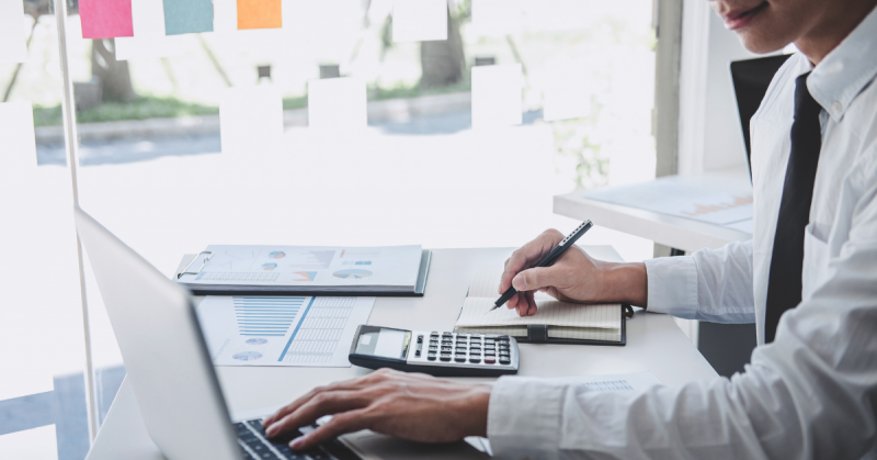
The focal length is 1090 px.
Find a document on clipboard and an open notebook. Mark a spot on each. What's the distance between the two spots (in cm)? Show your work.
Document on clipboard: at (307, 271), depth ≈ 135.3 cm
Open notebook: at (547, 316), depth ≈ 118.8 cm
Gap in the image plane ≈ 28.5 cm
Depth gap = 135.3 - 118.8 = 16.5 cm
Straight-line distance = √(gap in the image plane² + depth gap²) = √(28.5² + 16.5²) = 32.9 cm
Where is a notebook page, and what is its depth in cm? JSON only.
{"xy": [544, 315], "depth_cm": 119.4}
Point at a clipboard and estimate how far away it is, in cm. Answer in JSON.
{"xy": [299, 291], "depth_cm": 130.3}
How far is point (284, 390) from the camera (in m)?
1.06
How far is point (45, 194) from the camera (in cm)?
177.2
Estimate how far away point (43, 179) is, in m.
1.77
